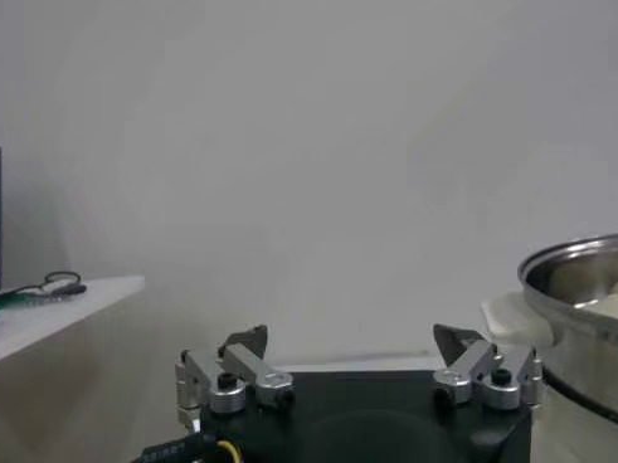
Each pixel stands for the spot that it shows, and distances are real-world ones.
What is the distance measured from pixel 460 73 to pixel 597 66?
19.5cm

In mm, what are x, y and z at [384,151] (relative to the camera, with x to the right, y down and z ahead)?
(124, -130, 672)

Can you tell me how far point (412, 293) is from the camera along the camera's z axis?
0.700m

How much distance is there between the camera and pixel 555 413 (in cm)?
31.4

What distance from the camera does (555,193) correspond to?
62.3cm

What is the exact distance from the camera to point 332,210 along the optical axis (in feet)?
2.321

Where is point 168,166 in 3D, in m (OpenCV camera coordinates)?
(-0.253, -0.117, 0.760)

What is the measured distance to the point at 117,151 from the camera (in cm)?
77.7

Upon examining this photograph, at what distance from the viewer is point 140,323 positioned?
2.702 ft

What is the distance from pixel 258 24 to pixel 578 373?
2.157ft

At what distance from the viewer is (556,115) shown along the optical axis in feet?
1.988

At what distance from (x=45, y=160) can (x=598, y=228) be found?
3.219ft

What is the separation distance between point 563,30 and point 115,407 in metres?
1.054

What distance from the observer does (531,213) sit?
0.637 m

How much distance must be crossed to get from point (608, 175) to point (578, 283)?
0.284m

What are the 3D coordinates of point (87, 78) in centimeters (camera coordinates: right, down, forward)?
(-40.0, -27.6, 76.6)

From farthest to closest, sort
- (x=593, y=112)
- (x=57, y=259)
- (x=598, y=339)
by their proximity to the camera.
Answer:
(x=57, y=259) → (x=593, y=112) → (x=598, y=339)

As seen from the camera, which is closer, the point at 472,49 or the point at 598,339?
the point at 598,339

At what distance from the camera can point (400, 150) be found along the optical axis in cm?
66.6

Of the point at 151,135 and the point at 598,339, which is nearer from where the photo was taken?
the point at 598,339

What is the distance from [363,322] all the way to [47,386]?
69.0cm

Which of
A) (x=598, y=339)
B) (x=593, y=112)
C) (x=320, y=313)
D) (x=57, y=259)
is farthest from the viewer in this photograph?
(x=57, y=259)

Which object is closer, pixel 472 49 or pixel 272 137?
pixel 472 49
